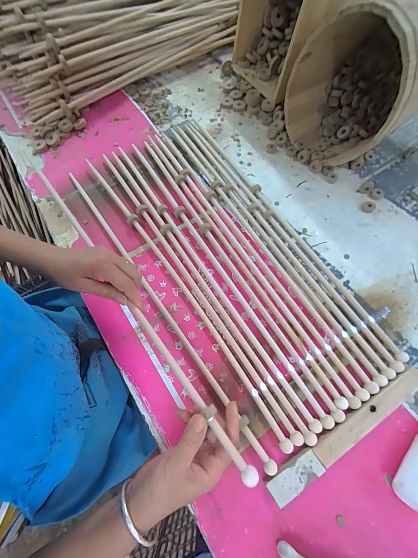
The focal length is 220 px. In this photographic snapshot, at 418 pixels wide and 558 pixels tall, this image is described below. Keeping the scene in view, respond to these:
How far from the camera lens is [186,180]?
507mm

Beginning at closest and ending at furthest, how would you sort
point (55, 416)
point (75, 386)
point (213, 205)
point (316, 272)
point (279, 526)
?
point (55, 416)
point (75, 386)
point (279, 526)
point (316, 272)
point (213, 205)

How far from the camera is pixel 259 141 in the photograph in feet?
1.908

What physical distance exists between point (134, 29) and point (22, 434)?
863 millimetres

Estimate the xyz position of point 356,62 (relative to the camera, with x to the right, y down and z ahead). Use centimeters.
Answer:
(31.4, -46.1, 53.2)

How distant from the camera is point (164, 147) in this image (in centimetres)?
56.8

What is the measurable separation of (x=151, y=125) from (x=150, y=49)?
0.213 metres

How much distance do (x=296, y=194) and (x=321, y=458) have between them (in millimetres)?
495

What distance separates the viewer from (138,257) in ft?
1.455

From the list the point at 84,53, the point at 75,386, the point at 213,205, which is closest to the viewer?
the point at 75,386

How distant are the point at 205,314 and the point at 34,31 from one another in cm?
79.9

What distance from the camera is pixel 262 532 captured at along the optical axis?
27.1cm

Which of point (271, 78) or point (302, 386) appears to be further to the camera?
point (271, 78)

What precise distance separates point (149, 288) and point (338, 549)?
1.514 feet

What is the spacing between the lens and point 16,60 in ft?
1.836

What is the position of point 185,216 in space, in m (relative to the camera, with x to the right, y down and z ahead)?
(-0.053, -0.128, 0.471)

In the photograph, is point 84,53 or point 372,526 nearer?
point 372,526

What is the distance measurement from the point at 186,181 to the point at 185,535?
90.6 centimetres

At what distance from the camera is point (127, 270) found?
0.304m

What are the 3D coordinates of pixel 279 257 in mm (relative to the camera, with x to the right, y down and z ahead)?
(138, -40, 452)

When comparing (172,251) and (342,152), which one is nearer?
(172,251)

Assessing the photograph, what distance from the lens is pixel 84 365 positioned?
0.309m

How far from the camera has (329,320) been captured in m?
0.398
